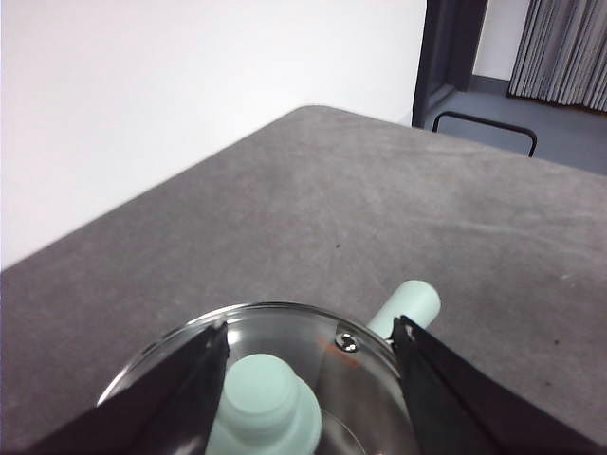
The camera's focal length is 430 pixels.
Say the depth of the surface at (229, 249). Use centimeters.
51.4 cm.
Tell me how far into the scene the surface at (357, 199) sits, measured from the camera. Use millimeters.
603 mm.
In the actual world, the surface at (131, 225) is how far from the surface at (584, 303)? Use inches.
20.8 in.
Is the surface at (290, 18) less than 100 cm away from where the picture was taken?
Yes.
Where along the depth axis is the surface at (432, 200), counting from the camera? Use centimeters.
60.5 cm.
